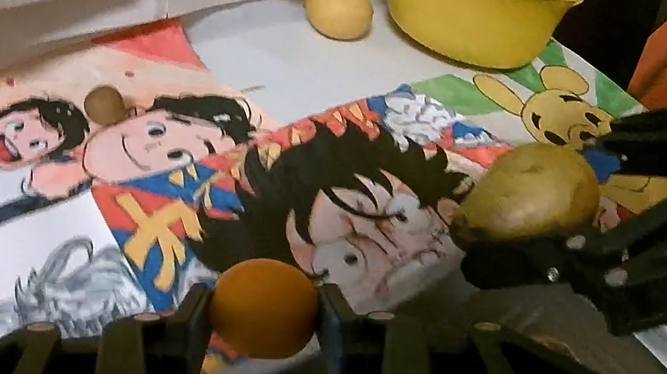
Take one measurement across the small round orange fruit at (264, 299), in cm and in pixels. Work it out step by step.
Physical size ≈ 3.1 cm
Edge pixels: (256, 357), (271, 259)
Size in pixels = √((271 − 256)² + (357 − 259)²) = 99 px
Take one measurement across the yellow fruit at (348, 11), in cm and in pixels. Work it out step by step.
Physical size ≈ 6.3 cm
Edge pixels: (305, 11), (373, 11)
Size in pixels = 373 − 305 = 68 px
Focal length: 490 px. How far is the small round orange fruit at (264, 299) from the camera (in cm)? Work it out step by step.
Distance from the camera = focal length × physical size / size in pixels = 490 × 3.1 / 99 = 15.3 cm
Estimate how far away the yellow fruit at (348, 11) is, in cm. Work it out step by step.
Distance from the camera = focal length × physical size / size in pixels = 490 × 6.3 / 68 = 45.4 cm
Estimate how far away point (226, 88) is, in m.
0.36
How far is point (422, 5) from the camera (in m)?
0.40
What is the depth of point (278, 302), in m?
0.14
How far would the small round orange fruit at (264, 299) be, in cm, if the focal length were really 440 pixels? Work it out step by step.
Distance from the camera = focal length × physical size / size in pixels = 440 × 3.1 / 99 = 13.8 cm
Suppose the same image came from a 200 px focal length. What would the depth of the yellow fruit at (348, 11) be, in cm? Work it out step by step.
Distance from the camera = focal length × physical size / size in pixels = 200 × 6.3 / 68 = 18.5 cm
